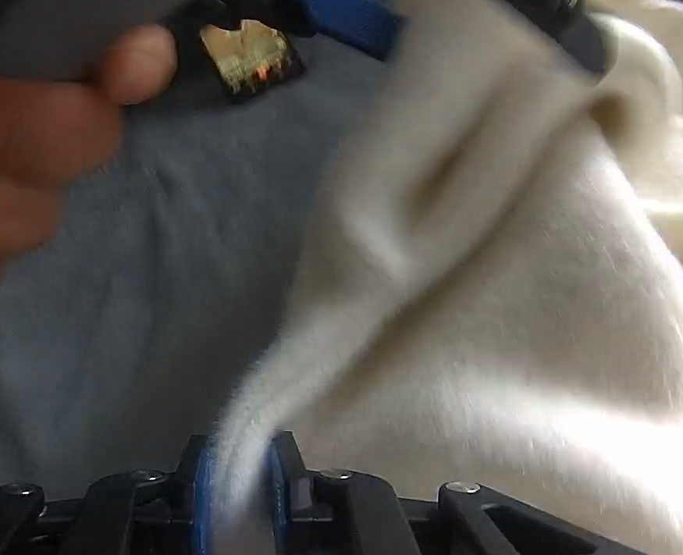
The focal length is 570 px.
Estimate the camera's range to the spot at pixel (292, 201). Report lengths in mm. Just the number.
378

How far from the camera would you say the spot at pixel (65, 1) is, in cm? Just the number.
9.3

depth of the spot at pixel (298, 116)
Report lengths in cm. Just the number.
45.9

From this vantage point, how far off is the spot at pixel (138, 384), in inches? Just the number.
12.3

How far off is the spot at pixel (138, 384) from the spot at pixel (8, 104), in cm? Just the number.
24.5

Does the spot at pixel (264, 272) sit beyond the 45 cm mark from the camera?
No.

